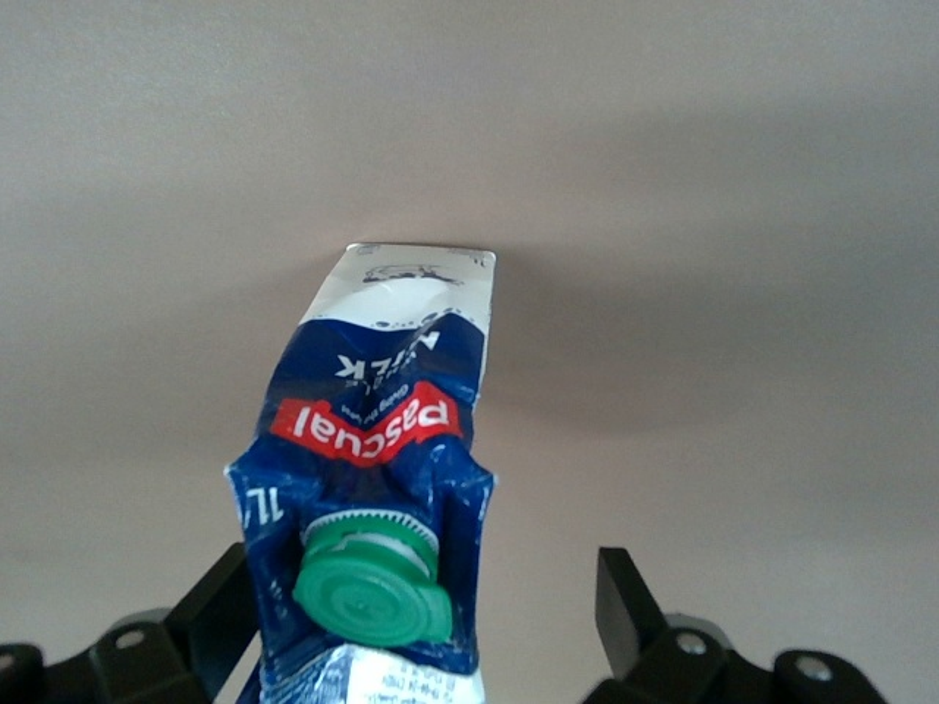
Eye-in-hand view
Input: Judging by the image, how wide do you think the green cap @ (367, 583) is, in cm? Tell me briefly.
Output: The green cap @ (367, 583) is roughly 2.8 cm across.
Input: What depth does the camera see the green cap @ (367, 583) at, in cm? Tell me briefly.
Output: Looking through the camera, the green cap @ (367, 583) is about 11.2 cm away.
